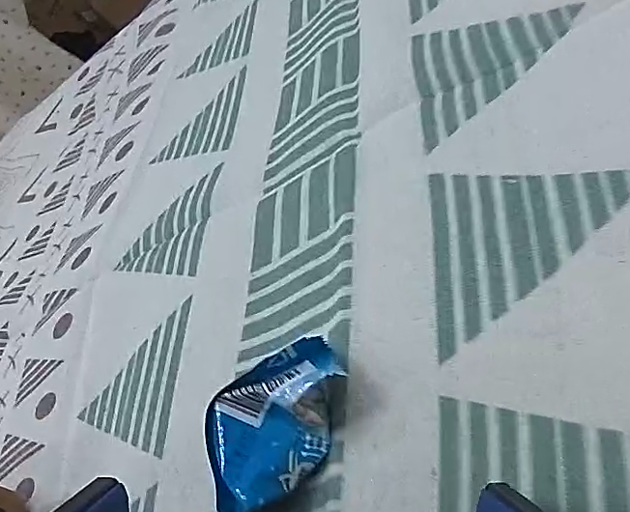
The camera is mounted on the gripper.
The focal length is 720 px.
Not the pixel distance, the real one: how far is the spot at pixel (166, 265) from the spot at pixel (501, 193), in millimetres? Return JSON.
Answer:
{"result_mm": 166}
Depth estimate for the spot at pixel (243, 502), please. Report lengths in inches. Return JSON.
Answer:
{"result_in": 7.1}
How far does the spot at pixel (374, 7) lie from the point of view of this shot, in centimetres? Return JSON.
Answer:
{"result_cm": 32.5}
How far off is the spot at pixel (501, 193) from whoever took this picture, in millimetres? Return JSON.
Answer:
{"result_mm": 212}
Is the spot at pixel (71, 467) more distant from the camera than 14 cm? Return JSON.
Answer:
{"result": true}
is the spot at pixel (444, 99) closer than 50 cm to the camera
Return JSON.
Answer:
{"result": true}
